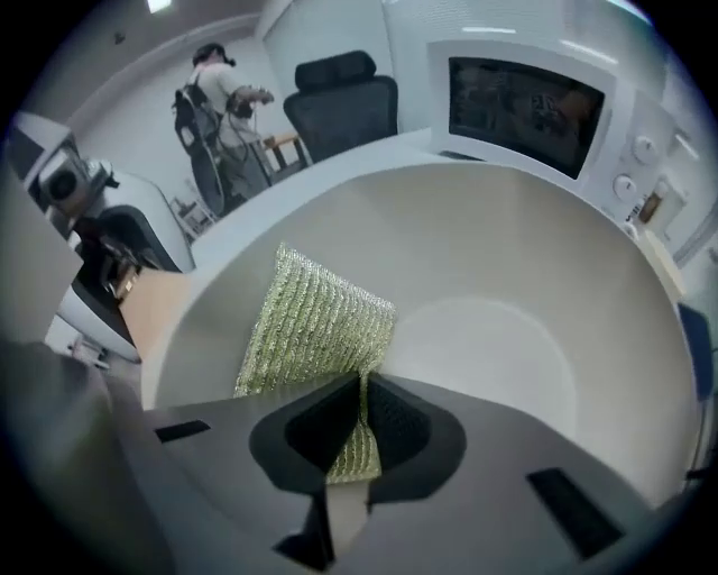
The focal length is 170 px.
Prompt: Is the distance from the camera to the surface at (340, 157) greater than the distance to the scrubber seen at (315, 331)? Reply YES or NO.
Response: YES

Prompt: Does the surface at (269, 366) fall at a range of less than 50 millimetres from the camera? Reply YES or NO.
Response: NO

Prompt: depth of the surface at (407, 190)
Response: about 114 millimetres

